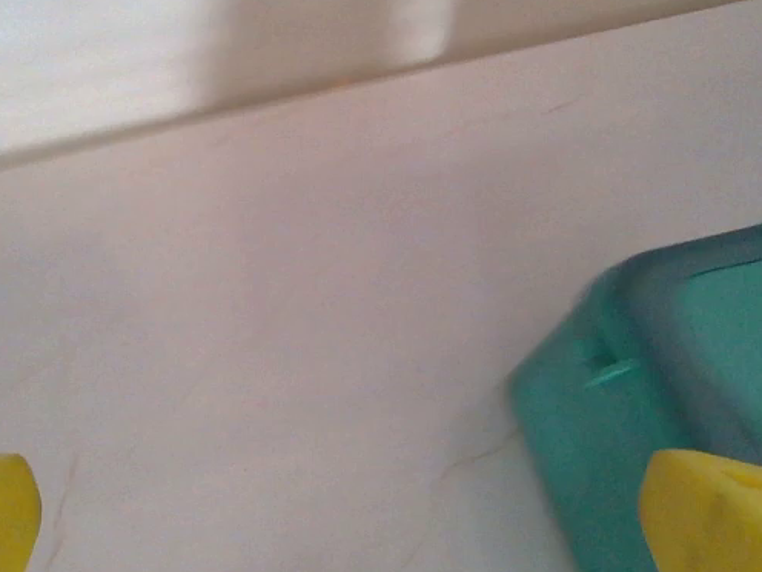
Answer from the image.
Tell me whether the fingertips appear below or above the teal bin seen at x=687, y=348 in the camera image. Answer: In the camera image, the fingertips are below the teal bin seen at x=687, y=348.
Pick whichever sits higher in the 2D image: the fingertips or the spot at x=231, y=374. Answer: In the 2D image, the spot at x=231, y=374 appears higher than the fingertips.
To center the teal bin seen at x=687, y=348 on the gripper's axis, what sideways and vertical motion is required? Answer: To line the gripper up with the teal bin seen at x=687, y=348 in its own frame, it should move 13 cm to the right and 5 cm down.
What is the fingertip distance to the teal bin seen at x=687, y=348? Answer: The fingertips are 18 cm from the teal bin seen at x=687, y=348.
